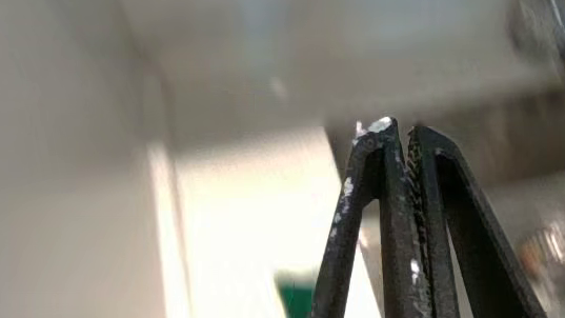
- I want to know how far pixel (46, 91) is from the camera. Use mm. Just the number.
= 443
- Measure the straight-line distance from pixel (519, 157) to pixel (170, 295). Use mm. Just the number.
= 458
- depth of pixel (170, 295)
Use mm. Just the number.
= 568
- From where this photo was taken, how far away is pixel (519, 157)? Use mm. Just the number.
= 806
- distance from camera to pixel (302, 5)? Use mm. Just the number.
= 719
- Measure the straight-line distance from pixel (46, 91) to pixel (32, 113). Use mm. Just the number.
= 35
